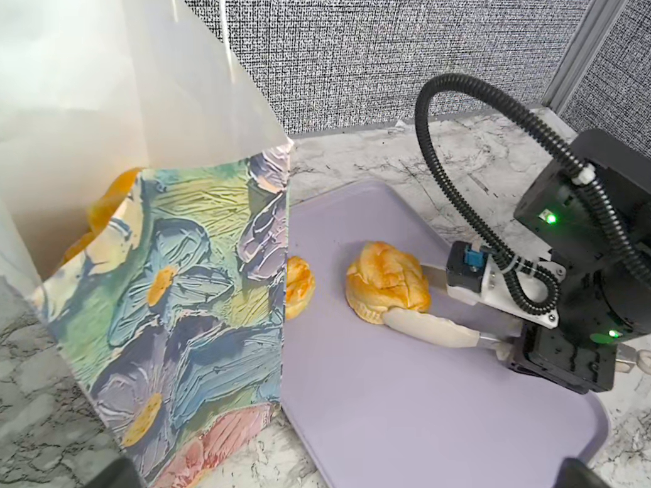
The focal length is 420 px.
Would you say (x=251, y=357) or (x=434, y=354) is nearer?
(x=251, y=357)

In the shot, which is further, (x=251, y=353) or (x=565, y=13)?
(x=565, y=13)

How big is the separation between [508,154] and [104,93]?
59.4 centimetres

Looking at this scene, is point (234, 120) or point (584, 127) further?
point (584, 127)

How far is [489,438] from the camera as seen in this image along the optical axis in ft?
1.233

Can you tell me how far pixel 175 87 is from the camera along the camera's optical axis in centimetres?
27.4

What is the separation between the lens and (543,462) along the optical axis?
36.9 cm

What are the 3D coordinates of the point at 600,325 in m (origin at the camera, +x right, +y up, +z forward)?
(0.197, -0.054, 0.292)

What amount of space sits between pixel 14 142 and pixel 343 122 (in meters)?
0.477

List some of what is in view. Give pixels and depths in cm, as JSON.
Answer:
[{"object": "croissant", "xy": [388, 280], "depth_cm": 40.9}, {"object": "paper bag", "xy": [179, 274], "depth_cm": 18.0}, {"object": "lilac tray", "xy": [440, 443], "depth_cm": 36.7}]

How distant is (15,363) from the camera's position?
36.6 centimetres

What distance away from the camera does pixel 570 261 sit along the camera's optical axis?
0.265 metres

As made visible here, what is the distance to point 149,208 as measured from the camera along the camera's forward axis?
15.5 cm

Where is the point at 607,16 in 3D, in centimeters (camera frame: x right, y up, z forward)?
(50.3, 38.1, 72.6)

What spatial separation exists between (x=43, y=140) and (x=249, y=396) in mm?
221

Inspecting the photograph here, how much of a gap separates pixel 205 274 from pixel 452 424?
0.953ft

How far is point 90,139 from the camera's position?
0.324 metres

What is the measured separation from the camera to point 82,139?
0.319 m
